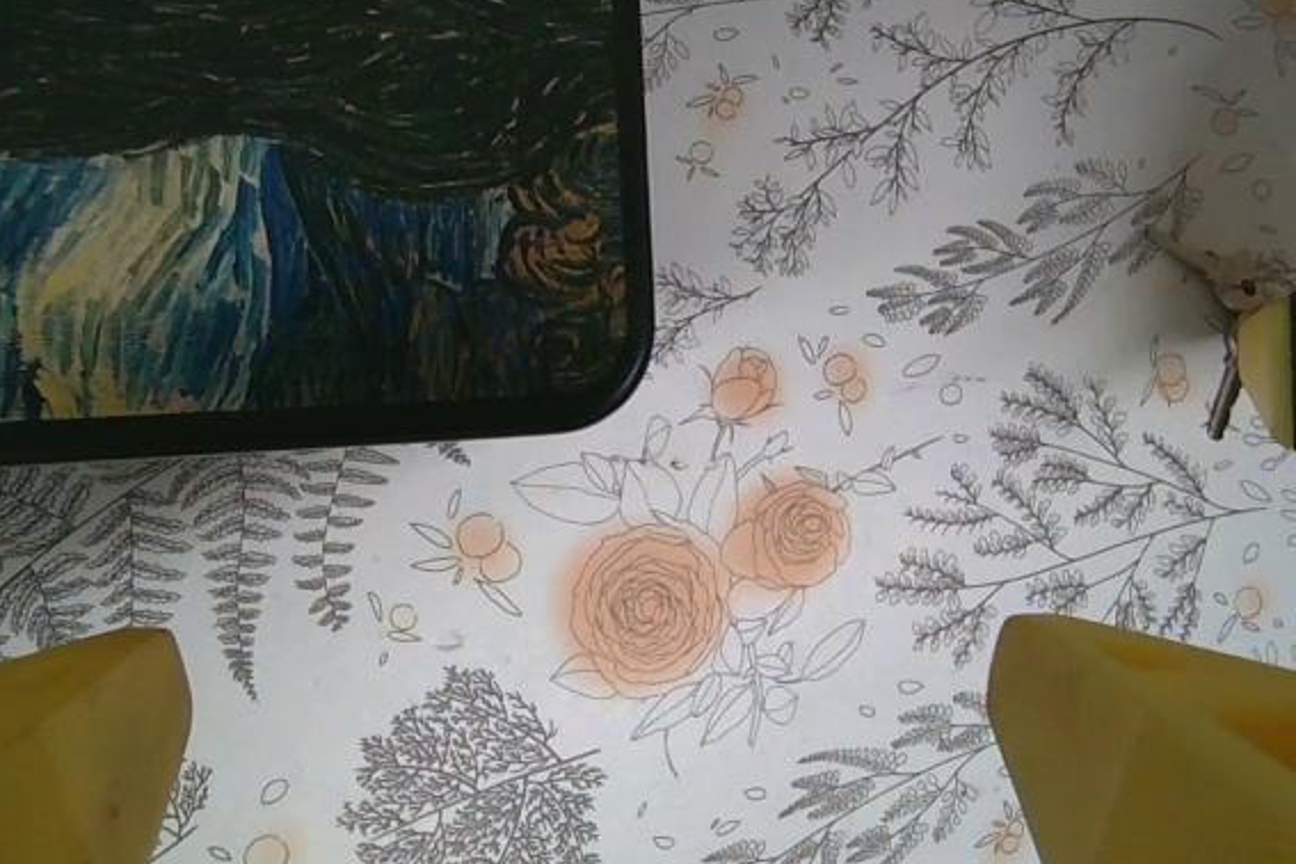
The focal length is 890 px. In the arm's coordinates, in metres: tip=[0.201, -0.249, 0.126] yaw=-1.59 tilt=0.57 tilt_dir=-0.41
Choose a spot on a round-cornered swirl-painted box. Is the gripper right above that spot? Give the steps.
Round-cornered swirl-painted box: pixel (222, 106)
Where the gripper would land: (470, 521)
Gap right in the picture: about -0.040 m
Gap up in the picture: about 0.066 m
Picture right, in the arm's axes = (cos(yaw), sin(yaw)) = (cos(-1.59), sin(-1.59)) = (-0.019, -1.000)
Picture up, in the arm's axes = (-sin(yaw), cos(yaw)) = (1.000, -0.019)
Move = gap right * picture right + gap up * picture up = -0.040 * (-0.019, -1.000) + 0.066 * (1.000, -0.019) = (0.067, 0.039) m
Goal = tip + move = (0.201, -0.249) + (0.067, 0.039) = (0.268, -0.210) m
Distance to move = sqrt(0.067^2 + 0.039^2) = 0.078 m
Lined up (within 0.02 m)? 0.078 >= 0.02, so no
